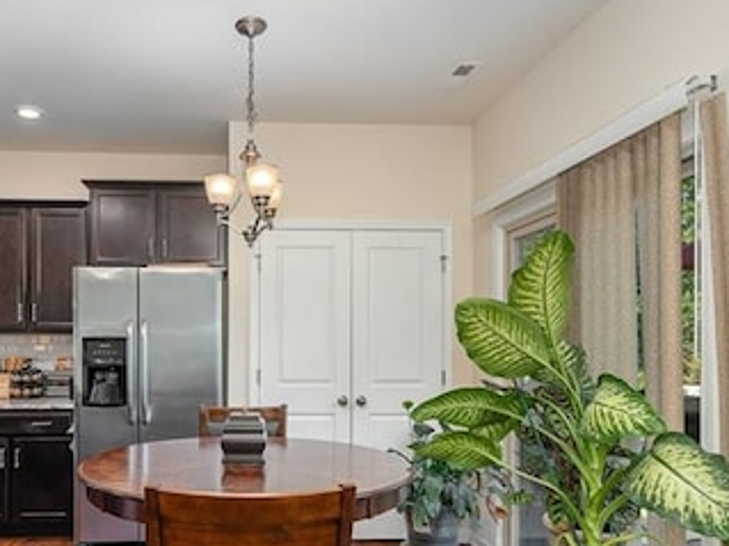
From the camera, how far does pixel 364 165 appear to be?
4.36 metres

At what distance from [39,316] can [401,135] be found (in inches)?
112

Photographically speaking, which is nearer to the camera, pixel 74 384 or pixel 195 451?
pixel 195 451

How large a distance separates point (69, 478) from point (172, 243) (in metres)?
1.75

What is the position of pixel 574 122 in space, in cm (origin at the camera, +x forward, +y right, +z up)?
(324, 93, 68)

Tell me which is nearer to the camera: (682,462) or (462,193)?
(682,462)

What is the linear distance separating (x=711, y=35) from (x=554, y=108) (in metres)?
1.02

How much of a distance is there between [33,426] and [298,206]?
2308mm

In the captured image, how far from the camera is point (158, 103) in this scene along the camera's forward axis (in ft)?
12.3

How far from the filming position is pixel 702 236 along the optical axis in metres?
2.38

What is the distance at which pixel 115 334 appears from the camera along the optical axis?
3.84 m

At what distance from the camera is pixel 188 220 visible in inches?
168

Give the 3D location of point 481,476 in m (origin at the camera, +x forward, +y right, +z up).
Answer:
(3.84, 0.66, -1.23)

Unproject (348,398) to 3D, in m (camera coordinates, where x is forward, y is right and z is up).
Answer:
(4.13, -0.13, -0.84)

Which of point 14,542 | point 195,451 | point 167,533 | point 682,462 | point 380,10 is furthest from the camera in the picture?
point 14,542

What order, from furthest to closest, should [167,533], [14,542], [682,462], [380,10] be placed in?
[14,542] > [380,10] > [682,462] > [167,533]

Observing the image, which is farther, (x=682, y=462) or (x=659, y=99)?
(x=659, y=99)

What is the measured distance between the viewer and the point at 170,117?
4.00 metres

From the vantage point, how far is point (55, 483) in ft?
12.5

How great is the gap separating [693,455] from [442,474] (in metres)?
1.91

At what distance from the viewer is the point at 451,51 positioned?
3381mm

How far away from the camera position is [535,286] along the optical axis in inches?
87.8

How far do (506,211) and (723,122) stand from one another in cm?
171
